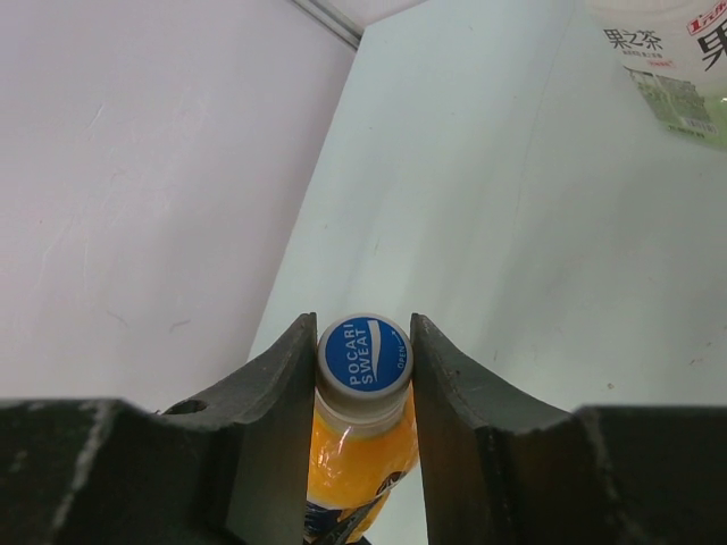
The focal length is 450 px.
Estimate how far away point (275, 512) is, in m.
0.082
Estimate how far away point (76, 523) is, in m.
0.033
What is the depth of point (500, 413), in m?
0.071
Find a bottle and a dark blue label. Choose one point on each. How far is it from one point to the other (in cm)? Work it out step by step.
Bottle: at (365, 447), depth: about 15.2 cm
Dark blue label: at (367, 354), depth: about 13.6 cm
Gap in the image plane: about 3.5 cm
Depth gap = 15.2 - 13.6 = 1.6 cm
Straight-line distance = sqrt(gap in the image plane^2 + depth gap^2) = sqrt(3.5^2 + 1.6^2) = 3.8 cm
